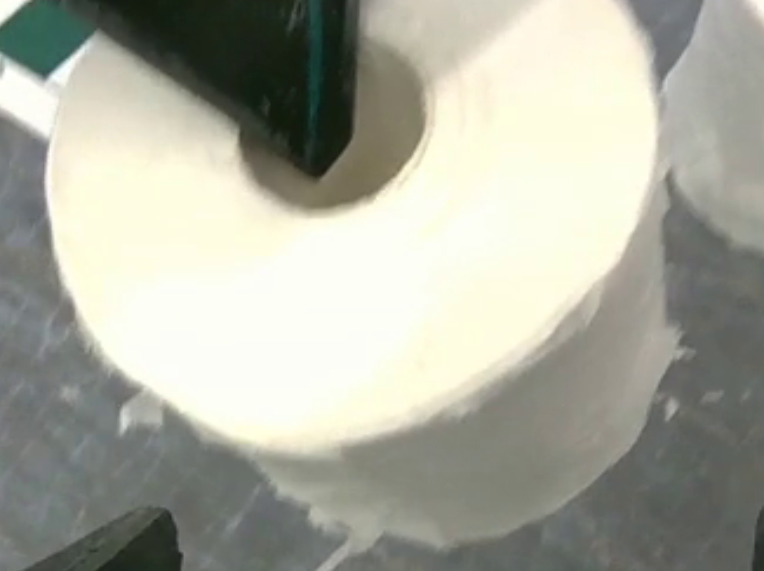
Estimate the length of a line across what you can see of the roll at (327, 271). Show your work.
True size ≈ 9.9 cm
Edges: (132, 383), (652, 86)
Apparent size = √((652 − 132)² + (383 − 86)²) = 599 px
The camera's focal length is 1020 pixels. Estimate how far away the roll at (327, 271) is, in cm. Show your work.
Depth = focal length × true size ÷ apparent size = 1020 × 9.9 ÷ 599 = 16.9 cm
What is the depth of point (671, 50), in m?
0.456
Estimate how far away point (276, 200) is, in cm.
17.6
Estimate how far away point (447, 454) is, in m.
0.174
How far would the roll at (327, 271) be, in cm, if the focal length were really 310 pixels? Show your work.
Depth = focal length × true size ÷ apparent size = 310 × 9.9 ÷ 599 = 5.1 cm
